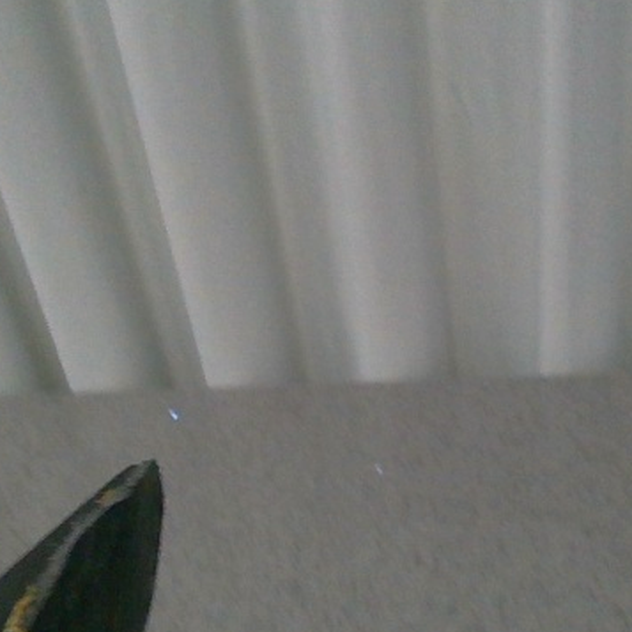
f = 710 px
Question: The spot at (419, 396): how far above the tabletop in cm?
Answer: 0.0 centimetres

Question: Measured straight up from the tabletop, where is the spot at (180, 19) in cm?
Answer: 34.1 centimetres

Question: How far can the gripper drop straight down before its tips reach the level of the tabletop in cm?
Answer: 28.0 centimetres

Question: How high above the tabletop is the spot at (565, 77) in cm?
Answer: 25.9 centimetres

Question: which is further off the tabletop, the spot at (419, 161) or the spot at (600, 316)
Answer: the spot at (419, 161)

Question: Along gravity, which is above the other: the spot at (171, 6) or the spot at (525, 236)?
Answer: the spot at (171, 6)

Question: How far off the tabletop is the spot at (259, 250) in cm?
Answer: 14.0 centimetres

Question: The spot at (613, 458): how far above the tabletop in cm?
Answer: 0.0 centimetres

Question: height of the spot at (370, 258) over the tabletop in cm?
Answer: 12.7 centimetres

